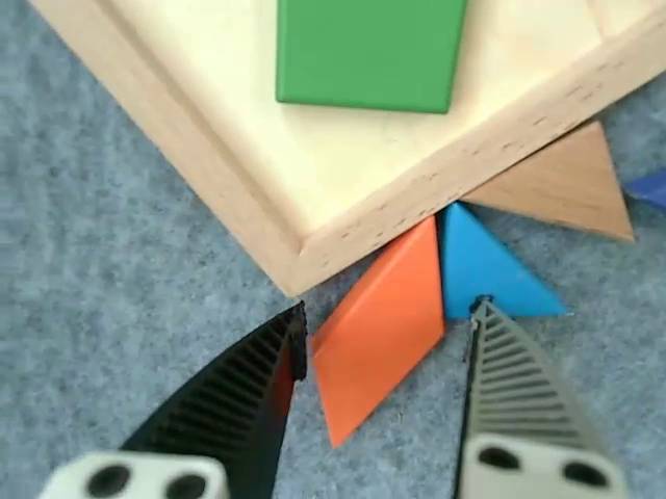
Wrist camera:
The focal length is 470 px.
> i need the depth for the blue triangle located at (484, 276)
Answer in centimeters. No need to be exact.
12
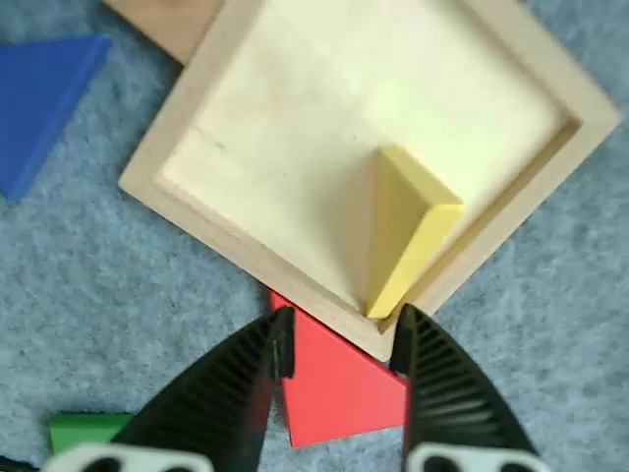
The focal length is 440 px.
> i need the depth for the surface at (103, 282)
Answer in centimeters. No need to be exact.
17
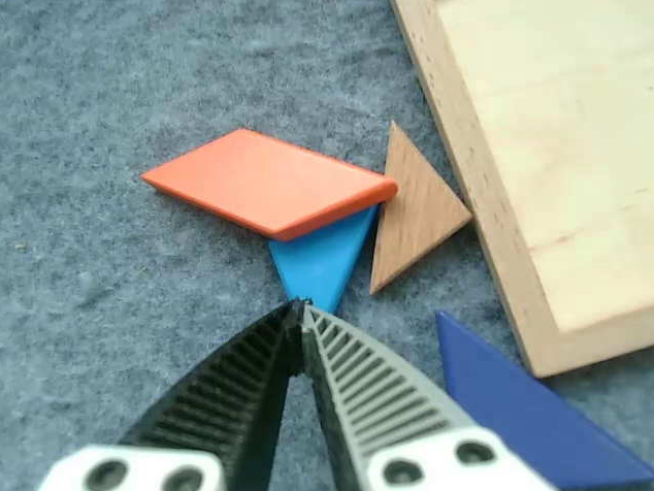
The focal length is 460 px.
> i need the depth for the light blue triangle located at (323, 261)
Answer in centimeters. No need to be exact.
12
